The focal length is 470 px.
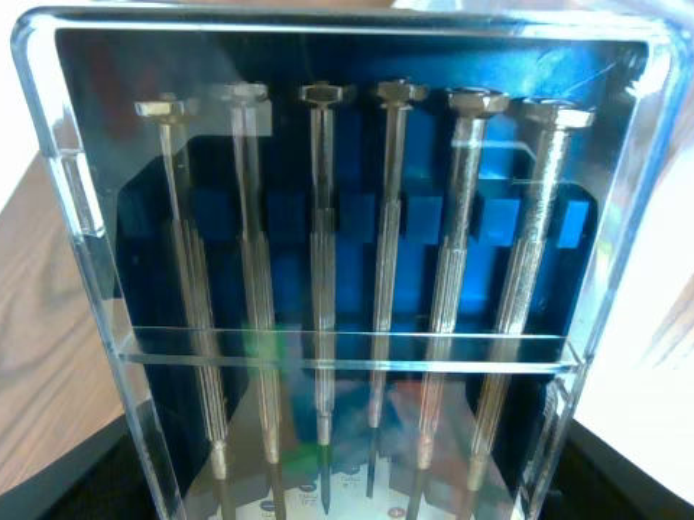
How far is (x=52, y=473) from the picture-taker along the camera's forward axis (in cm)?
6.3

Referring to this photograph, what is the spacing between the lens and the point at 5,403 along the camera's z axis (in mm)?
405

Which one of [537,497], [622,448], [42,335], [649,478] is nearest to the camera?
[649,478]

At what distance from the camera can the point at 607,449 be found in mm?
70

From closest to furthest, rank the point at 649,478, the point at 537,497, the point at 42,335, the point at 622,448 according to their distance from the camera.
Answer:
the point at 649,478 → the point at 537,497 → the point at 622,448 → the point at 42,335

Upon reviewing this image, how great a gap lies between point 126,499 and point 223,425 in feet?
0.06

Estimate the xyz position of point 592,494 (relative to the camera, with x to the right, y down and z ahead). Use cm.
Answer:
(3.7, 3.5, 6.9)

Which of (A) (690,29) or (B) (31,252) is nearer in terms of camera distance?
(A) (690,29)

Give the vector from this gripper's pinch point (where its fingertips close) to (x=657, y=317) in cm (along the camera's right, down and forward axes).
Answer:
(19.2, 0.2, 19.1)

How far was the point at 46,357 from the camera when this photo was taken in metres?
0.40

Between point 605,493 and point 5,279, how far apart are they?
49.2 cm

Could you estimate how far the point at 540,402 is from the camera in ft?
0.26

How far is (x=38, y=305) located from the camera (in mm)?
407

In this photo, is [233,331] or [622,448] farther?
[622,448]

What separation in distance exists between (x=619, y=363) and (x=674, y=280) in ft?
0.20

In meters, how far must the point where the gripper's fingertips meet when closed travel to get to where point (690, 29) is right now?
0.35

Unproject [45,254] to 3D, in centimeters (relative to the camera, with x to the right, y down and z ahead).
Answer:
(-26.3, -0.4, 41.1)

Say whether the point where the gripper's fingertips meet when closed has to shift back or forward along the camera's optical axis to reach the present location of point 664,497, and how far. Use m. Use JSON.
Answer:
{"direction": "back", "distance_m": 0.036}

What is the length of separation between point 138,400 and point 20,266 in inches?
16.70

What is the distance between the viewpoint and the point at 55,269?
0.41m

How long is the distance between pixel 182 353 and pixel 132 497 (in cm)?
2.7

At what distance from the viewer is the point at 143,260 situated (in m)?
0.07

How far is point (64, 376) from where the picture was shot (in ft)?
1.29

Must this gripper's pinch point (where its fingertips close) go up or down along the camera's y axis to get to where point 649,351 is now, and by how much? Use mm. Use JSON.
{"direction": "down", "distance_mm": 23}

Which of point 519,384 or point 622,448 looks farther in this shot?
point 622,448

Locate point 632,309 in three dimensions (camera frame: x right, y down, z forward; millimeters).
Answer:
(179, 31, 290)

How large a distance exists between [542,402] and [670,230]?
0.906 feet
